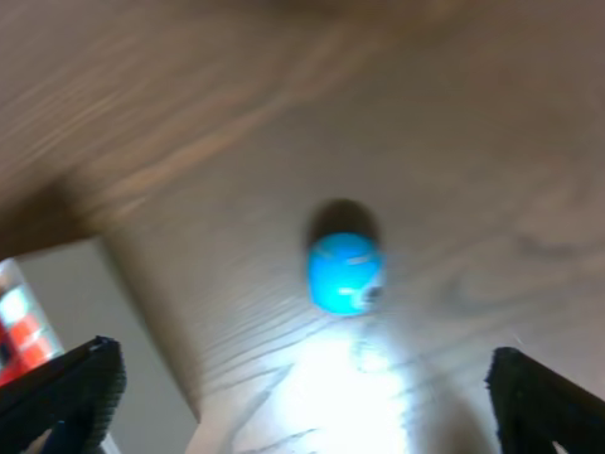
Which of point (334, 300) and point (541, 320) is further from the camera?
point (541, 320)

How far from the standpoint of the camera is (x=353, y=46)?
31.3 cm

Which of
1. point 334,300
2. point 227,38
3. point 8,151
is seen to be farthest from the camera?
point 8,151

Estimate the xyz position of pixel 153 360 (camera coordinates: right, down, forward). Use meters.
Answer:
(-0.123, 0.110, 0.336)

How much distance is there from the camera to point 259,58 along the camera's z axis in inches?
12.54

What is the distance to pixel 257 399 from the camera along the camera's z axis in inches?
13.87

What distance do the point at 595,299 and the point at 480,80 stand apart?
0.196 metres

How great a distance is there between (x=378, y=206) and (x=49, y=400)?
0.279 meters

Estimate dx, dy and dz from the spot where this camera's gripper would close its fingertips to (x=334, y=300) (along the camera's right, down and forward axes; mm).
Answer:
(22, 17, 189)

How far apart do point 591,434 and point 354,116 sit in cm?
28.2

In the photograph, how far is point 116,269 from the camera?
0.347 meters

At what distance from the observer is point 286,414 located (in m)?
0.352

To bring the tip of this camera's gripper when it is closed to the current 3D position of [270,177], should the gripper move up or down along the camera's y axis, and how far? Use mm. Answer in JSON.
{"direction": "up", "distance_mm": 74}

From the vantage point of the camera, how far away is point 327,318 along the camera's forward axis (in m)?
0.340

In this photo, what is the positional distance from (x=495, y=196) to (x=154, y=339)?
0.306 metres

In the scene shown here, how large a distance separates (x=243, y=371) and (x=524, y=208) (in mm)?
265

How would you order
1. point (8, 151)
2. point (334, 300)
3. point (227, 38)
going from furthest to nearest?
point (8, 151) → point (227, 38) → point (334, 300)

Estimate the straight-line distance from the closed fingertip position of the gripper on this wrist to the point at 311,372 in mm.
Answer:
267

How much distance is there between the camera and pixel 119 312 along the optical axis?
32.3 centimetres

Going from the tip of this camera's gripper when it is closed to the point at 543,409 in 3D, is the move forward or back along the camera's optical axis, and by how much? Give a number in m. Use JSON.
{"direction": "back", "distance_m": 0.020}

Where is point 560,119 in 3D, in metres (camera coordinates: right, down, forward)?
(0.196, -0.082, 0.309)

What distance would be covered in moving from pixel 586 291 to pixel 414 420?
17.5 cm

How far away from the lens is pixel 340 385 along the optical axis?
0.346 m

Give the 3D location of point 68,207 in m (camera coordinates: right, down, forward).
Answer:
(-0.198, -0.017, 0.343)

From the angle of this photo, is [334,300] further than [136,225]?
No

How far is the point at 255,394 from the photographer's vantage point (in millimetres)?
352

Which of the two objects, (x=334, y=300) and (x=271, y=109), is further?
(x=271, y=109)
